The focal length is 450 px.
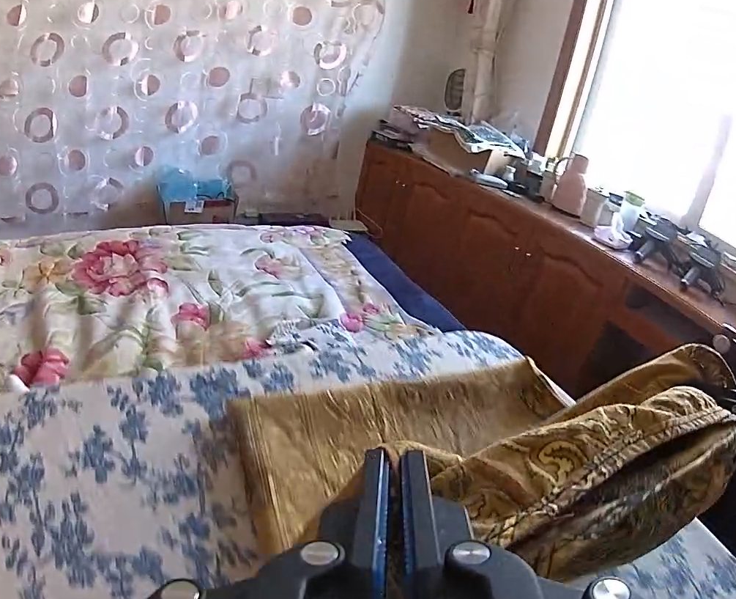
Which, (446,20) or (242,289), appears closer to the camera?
(242,289)

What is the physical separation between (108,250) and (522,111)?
1.789 m

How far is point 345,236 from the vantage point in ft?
5.061

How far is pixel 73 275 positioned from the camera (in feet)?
3.076

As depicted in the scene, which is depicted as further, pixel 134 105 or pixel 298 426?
pixel 134 105

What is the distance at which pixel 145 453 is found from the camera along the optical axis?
10.88 inches

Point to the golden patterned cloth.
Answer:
[583,478]

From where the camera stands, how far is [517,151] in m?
1.782

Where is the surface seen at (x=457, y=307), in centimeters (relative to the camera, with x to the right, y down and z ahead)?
(36.3, 3.0, 181.1)

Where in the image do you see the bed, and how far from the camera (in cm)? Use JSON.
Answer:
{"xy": [121, 449], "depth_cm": 27.3}

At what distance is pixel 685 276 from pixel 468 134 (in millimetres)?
991

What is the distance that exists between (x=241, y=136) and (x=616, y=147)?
5.375ft

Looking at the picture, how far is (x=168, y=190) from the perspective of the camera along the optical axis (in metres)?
1.741

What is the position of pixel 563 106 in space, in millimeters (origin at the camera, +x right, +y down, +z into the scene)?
(847, -881, 1740)

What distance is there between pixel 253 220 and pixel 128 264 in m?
0.942

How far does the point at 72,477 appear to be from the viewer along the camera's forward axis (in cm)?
23.8

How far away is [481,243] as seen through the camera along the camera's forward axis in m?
1.669

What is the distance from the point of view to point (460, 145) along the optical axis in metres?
1.723

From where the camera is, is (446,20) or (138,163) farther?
(446,20)
